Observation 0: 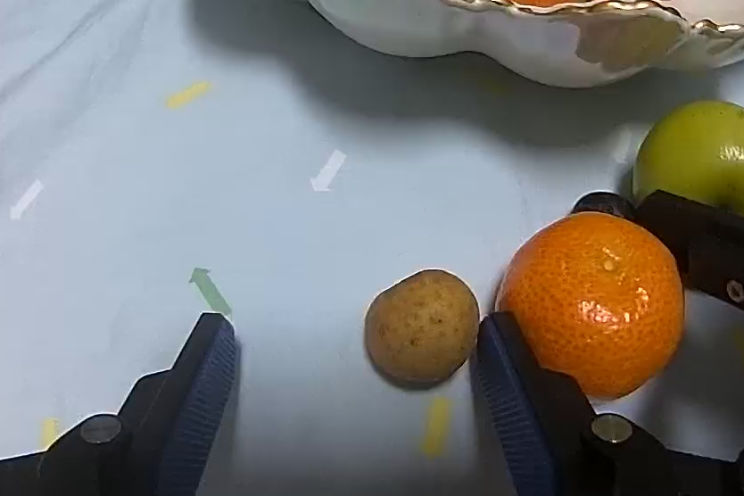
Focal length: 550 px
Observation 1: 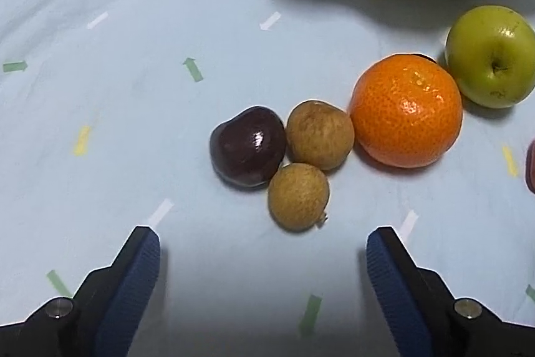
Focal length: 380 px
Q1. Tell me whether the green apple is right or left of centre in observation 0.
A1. Right.

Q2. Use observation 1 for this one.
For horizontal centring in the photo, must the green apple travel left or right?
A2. Left.

